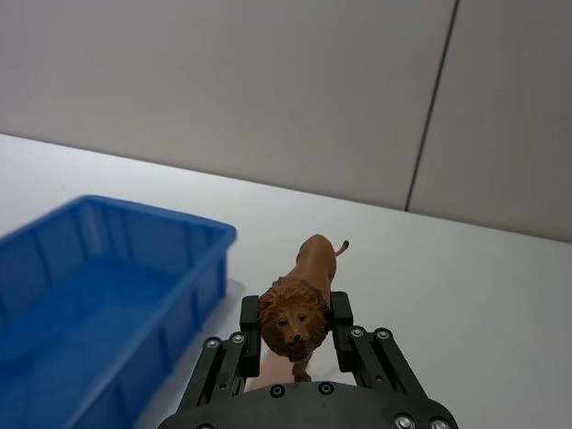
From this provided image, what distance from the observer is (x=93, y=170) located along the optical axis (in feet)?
1.965

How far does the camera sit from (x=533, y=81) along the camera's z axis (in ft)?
1.429

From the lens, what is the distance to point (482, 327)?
34.9 cm

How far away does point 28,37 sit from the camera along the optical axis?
0.595 metres

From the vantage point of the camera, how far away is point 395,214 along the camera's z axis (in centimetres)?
53.6

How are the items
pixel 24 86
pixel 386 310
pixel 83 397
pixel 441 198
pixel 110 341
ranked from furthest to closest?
1. pixel 24 86
2. pixel 441 198
3. pixel 386 310
4. pixel 110 341
5. pixel 83 397

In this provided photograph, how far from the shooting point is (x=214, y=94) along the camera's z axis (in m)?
0.558

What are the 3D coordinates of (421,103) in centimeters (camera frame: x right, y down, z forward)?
(18.1, -14.9, 48.4)

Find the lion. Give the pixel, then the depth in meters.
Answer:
(310, 263), 0.171 meters

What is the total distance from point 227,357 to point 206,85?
501mm

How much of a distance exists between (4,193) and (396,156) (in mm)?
570

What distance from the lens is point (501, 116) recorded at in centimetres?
46.3

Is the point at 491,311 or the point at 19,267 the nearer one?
the point at 19,267

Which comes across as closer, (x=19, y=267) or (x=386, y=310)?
(x=19, y=267)

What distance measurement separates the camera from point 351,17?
1.522 ft

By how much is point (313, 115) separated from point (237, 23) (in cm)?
16.3

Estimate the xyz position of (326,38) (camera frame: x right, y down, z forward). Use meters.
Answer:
(0.054, -0.235, 0.482)

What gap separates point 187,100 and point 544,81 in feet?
1.602
